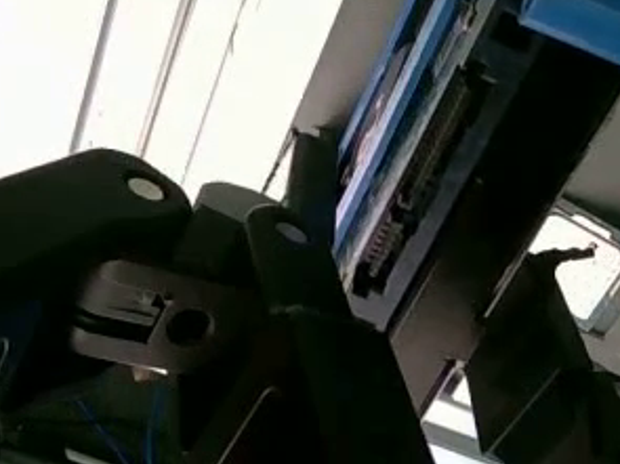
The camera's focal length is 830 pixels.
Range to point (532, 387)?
about 5 in
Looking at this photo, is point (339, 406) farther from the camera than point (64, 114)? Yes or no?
no
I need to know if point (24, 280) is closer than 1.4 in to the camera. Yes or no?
no
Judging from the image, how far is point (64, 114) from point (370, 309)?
about 7 in
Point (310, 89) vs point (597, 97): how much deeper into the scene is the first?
about 6 in
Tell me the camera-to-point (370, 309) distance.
about 5 in
